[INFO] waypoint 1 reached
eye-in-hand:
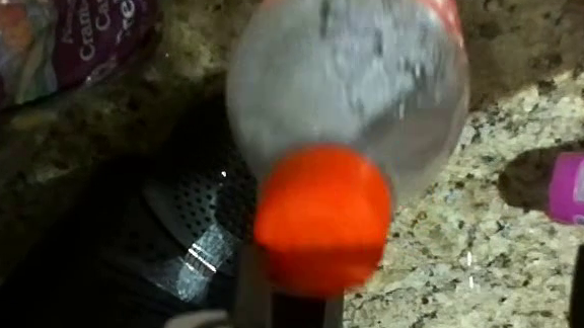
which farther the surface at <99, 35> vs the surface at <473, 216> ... The surface at <473, 216>
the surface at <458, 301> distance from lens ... 17.3 inches
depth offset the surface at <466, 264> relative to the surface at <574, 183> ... 2.9 inches
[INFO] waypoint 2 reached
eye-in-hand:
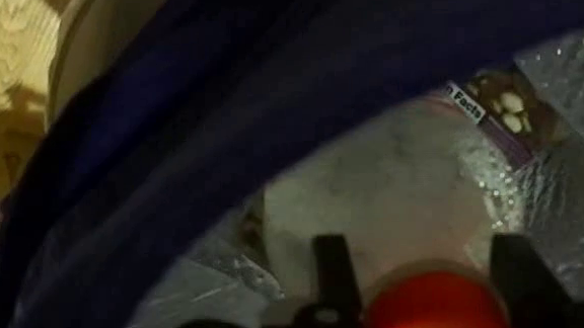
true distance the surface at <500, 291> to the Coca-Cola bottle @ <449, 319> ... 0.8 inches
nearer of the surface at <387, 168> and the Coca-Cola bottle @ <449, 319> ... The Coca-Cola bottle @ <449, 319>
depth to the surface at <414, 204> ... 6.9 inches
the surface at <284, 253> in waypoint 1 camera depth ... 6.5 inches
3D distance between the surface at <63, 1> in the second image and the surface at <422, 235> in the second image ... 37.9 inches
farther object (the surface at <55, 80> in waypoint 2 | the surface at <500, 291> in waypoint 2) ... The surface at <55, 80> in waypoint 2
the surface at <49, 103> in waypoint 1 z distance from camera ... 11.6 inches
